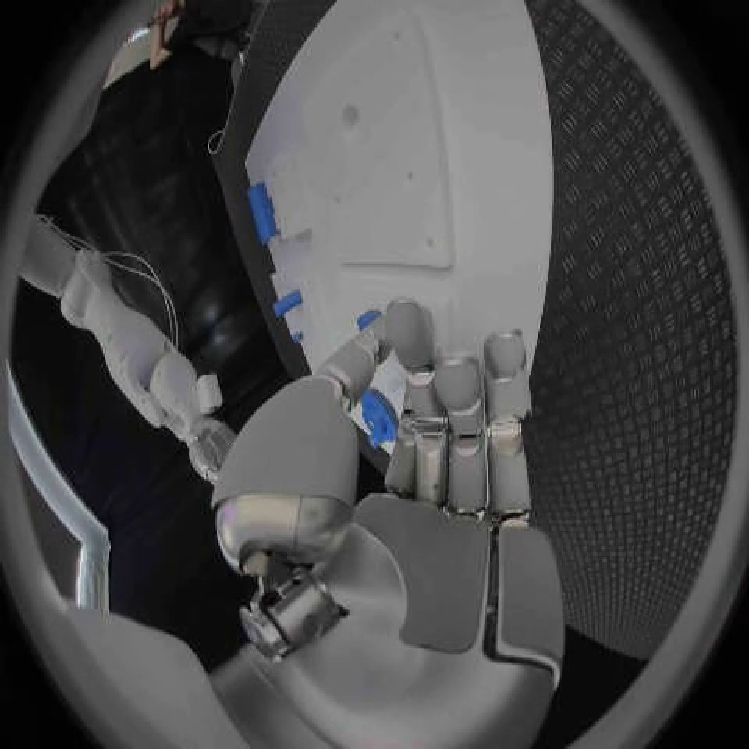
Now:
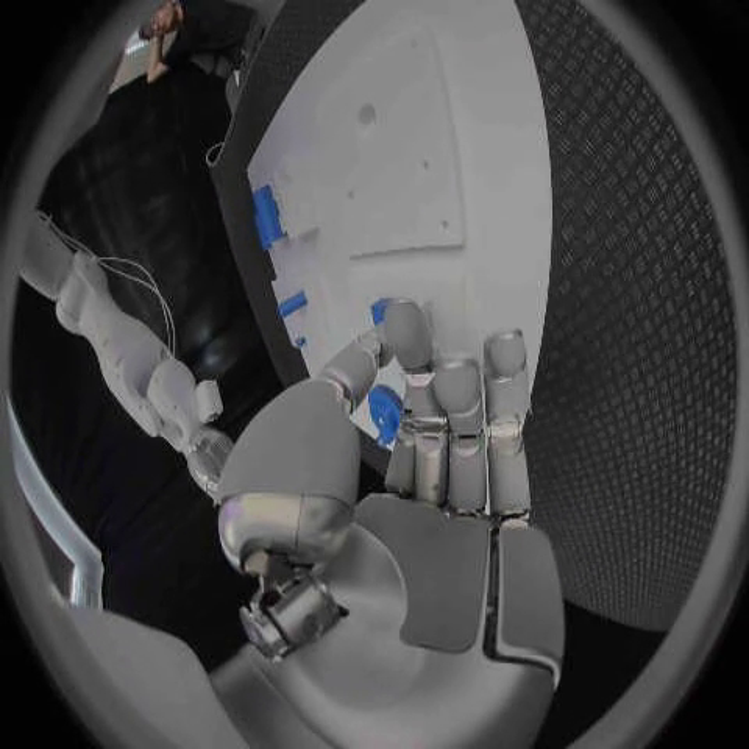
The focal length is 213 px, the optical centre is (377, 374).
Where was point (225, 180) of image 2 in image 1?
[226, 169]
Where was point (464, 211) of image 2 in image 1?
[452, 228]
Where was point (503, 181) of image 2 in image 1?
[496, 198]
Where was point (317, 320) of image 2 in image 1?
[314, 318]
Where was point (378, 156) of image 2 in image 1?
[364, 163]
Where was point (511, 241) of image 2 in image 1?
[502, 265]
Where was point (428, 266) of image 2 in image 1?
[415, 281]
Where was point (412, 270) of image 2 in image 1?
[400, 284]
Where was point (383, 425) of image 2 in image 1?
[374, 428]
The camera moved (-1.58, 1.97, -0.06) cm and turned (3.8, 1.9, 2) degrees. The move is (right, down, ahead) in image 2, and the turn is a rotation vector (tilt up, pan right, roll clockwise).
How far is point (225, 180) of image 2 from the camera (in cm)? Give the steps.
Match in image 1: (226, 169)
Lens distortion: too large to triangulate
Estimated depth ≈ 34.4 cm
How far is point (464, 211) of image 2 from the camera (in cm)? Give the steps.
Match in image 1: (452, 228)
Lens distortion: too large to triangulate
Estimated depth ≈ 10.4 cm
